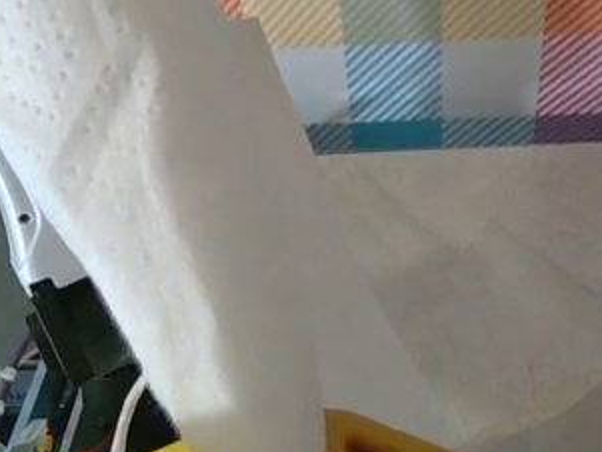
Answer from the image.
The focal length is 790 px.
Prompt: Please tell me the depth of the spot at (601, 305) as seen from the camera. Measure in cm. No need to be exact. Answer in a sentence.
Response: Looking through the camera, the spot at (601, 305) is about 56 cm away.

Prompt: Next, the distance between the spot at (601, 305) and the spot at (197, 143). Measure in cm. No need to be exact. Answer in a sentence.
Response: The straight-line distance between the spot at (601, 305) and the spot at (197, 143) is 55 cm.

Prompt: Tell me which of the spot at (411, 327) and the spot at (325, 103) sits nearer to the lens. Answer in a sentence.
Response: In the depth comparison of the spot at (411, 327) and the spot at (325, 103), the closer one is the spot at (411, 327).

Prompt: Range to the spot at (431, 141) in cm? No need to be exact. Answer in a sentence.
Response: Measured from the camera, the spot at (431, 141) is 77 cm away.

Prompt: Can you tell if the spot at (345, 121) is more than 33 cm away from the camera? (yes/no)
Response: Yes

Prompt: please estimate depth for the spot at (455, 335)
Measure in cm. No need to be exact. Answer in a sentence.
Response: The camera sees the spot at (455, 335) at a depth of 56 cm.

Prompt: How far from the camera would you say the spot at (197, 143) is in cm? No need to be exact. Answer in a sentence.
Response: Judging by eye, the spot at (197, 143) is 6 cm from the camera.

